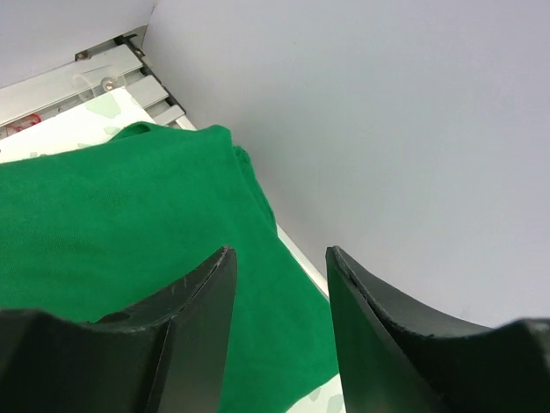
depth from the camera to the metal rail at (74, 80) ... 9.5 inches
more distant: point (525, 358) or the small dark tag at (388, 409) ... not in view
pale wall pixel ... (390, 128)
